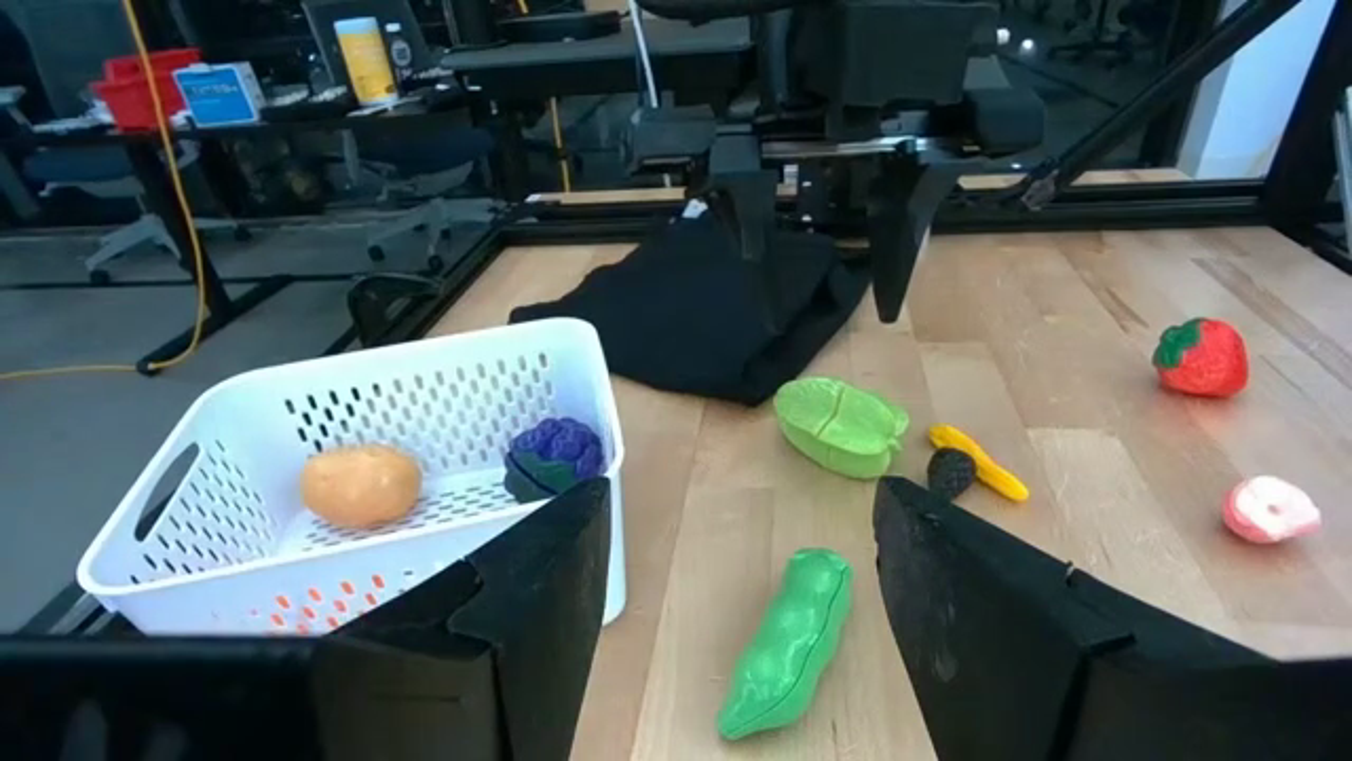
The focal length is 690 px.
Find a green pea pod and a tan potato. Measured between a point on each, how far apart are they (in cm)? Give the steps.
Green pea pod: at (786, 656), depth ≈ 24.8 cm
Tan potato: at (360, 478), depth ≈ 34.2 cm
Offset in the image plane ≈ 20.6 cm
Depth offset = 34.2 - 24.8 = 9.4 cm
Distance = √(offset in the image plane² + depth offset²) = √(20.6² + 9.4²) = 22.6 cm
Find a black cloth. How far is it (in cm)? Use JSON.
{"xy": [672, 305], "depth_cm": 51.9}
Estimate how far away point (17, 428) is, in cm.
210.6
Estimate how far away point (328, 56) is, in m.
2.025
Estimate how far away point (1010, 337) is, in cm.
47.5
